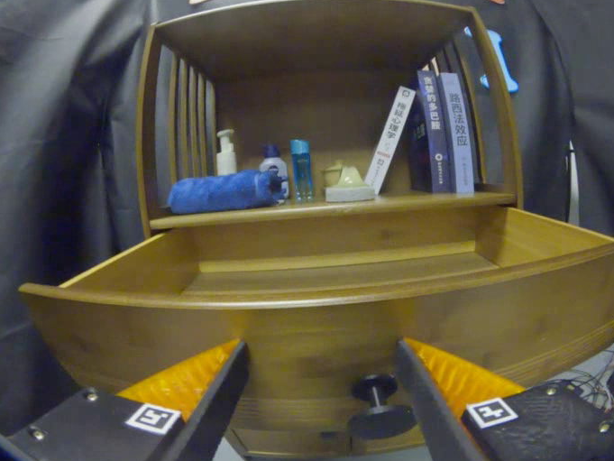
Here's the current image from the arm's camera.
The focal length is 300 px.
From the lens, the surface at <281, 153> is about 700 mm away.
Of the surface at <364, 202> and the surface at <226, 161>, the camera is closer to the surface at <364, 202>.
The surface at <188, 408> is at a depth of 78 mm.
distance from the surface at <226, 161> to the surface at <364, 202> is roughly 358 mm
By my estimate, the surface at <555, 272> is 128 mm from the camera.
From the lens, the surface at <128, 79> is about 677 mm away.
